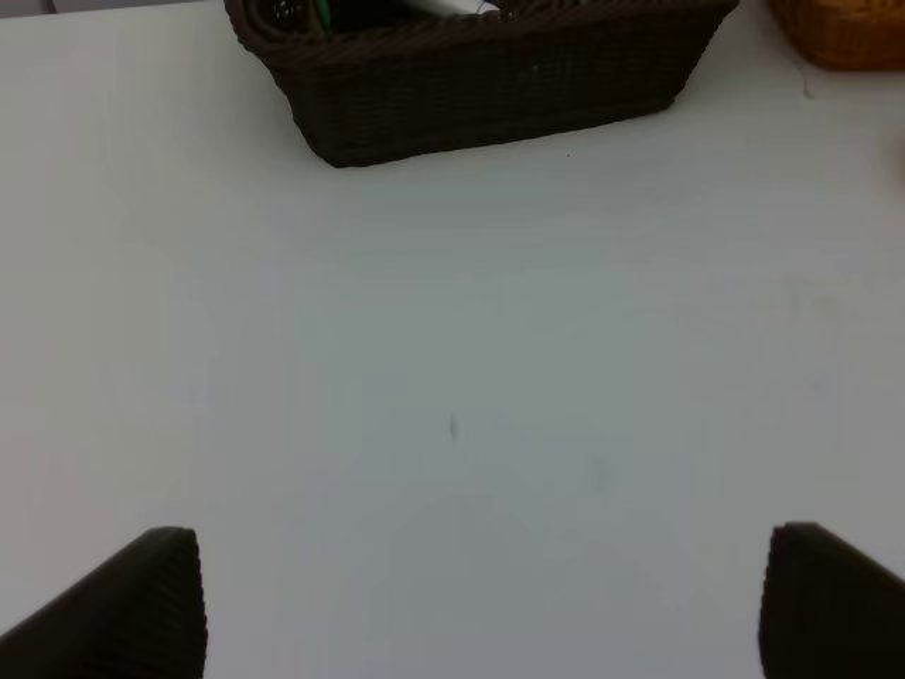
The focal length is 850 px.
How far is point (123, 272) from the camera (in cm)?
48.0
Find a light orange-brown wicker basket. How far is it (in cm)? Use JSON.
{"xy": [837, 34], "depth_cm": 55.3}
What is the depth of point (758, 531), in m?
0.389
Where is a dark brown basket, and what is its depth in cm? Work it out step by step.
Pixel: (529, 70)
Edges: (277, 83), (685, 83)
Apparent size = 685 - 277 = 408 px
Real size ~ 24.7 cm
Depth = focal length * real size / apparent size = 850 * 24.7 / 408 = 51.5 cm
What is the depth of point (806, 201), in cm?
51.7
